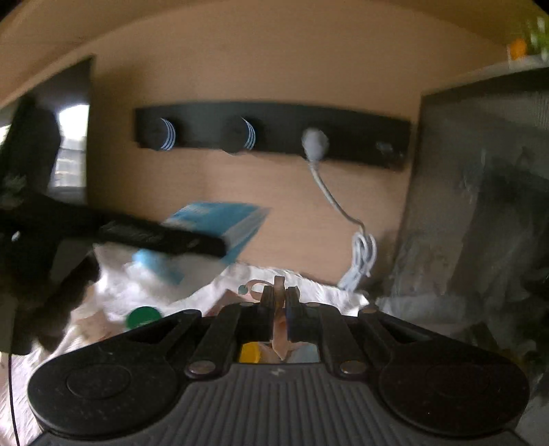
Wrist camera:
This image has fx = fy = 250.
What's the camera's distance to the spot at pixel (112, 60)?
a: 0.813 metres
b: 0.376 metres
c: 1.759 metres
b
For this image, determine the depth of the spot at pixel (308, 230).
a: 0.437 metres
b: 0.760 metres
a
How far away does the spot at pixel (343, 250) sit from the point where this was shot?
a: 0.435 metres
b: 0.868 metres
a
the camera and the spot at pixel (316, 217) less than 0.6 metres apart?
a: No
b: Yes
b
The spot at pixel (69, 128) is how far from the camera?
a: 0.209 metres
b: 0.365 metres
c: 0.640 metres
b
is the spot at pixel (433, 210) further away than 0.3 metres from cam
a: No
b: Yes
a
